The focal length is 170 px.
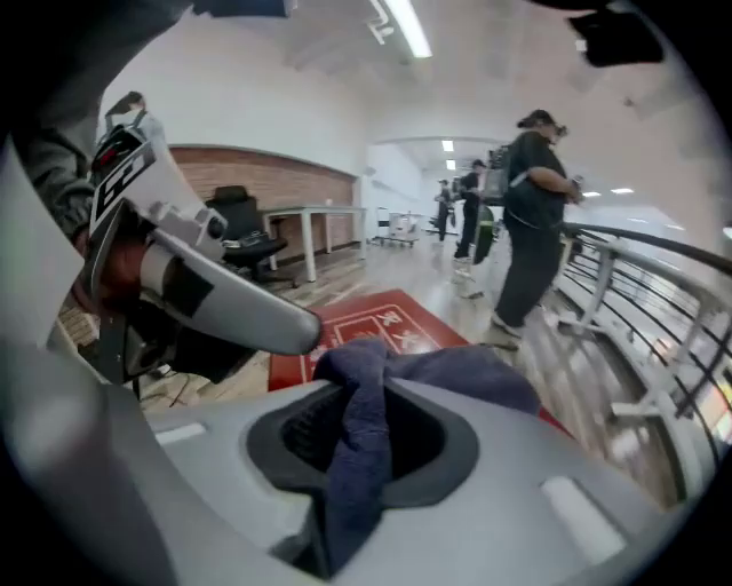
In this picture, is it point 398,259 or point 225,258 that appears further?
point 398,259

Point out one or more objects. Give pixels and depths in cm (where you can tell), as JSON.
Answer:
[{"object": "red box", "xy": [383, 315], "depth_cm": 21.4}, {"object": "metal railing", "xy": [652, 298]}]

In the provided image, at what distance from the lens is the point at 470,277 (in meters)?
2.015

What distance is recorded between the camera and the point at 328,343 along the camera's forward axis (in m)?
0.174

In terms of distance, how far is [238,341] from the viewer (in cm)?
7.0

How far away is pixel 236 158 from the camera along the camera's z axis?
1.308 meters

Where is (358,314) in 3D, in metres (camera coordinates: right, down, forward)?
(-0.011, 0.030, 0.219)

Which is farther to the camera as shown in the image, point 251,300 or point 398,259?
point 398,259

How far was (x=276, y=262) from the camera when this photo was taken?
2178mm

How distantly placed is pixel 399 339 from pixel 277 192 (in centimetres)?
248.6

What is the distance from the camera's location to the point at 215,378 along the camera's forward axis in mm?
91

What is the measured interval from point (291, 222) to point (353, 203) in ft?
5.567

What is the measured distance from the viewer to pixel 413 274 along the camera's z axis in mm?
2095

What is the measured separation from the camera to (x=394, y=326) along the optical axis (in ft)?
0.635

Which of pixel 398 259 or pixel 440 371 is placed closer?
pixel 440 371

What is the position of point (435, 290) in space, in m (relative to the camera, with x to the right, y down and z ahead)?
(0.680, -0.007, 1.670)

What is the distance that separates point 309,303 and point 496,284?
2.169 metres

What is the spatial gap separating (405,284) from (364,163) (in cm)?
299.3
